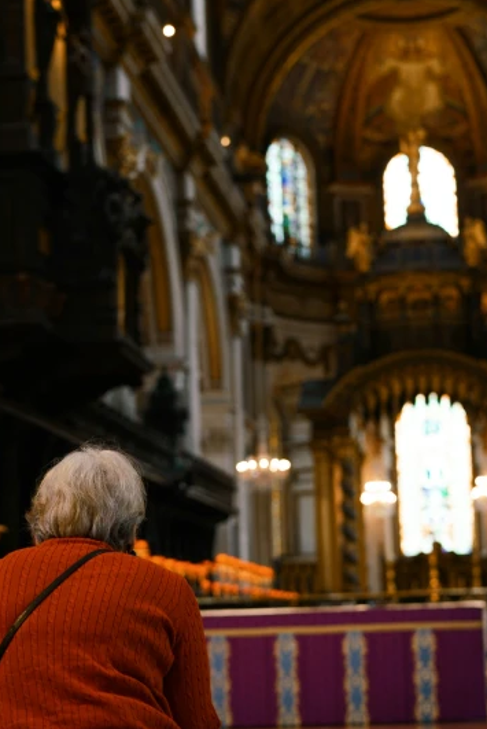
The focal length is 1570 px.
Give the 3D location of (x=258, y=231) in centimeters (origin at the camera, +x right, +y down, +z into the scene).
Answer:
(31, -272, 3213)

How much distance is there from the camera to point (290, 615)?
994cm

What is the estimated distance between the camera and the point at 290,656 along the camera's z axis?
9.94 metres

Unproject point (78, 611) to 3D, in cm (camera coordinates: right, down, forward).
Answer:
(-27, 41, 260)

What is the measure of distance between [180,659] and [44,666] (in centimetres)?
27

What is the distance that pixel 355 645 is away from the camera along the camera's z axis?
9890mm

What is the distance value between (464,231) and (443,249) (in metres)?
2.06

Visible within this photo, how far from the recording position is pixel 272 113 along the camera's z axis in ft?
115

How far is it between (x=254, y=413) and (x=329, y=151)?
308 inches

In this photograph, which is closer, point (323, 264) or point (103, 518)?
point (103, 518)

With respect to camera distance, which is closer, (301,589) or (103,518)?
(103,518)

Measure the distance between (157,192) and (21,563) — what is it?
20.6 m

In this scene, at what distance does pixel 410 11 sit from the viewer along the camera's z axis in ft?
111

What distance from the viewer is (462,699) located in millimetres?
9919

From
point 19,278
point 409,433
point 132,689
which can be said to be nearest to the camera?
point 132,689

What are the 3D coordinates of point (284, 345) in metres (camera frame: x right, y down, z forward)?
(0.90, -0.42, 34.34)

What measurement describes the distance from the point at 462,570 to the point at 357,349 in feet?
16.0

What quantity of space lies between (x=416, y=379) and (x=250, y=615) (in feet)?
64.3

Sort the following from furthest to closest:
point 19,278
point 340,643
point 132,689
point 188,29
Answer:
1. point 188,29
2. point 19,278
3. point 340,643
4. point 132,689

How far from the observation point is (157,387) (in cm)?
2161

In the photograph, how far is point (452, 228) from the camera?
3635cm

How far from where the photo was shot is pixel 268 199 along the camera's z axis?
114 feet

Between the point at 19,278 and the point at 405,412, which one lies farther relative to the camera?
the point at 405,412
